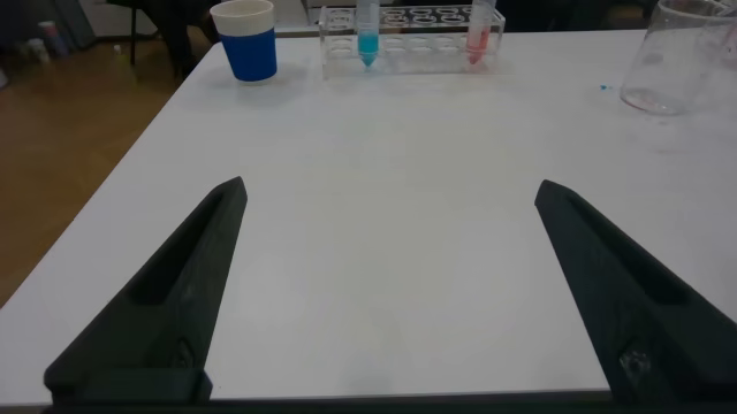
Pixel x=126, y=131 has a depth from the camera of 181.2 cm.
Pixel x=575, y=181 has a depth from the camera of 34.4 cm.
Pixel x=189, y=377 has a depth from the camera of 6.9 cm.
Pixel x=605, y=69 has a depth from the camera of 51.8 cm.
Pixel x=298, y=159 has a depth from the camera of 37.6 cm.
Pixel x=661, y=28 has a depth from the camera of 38.1 cm.
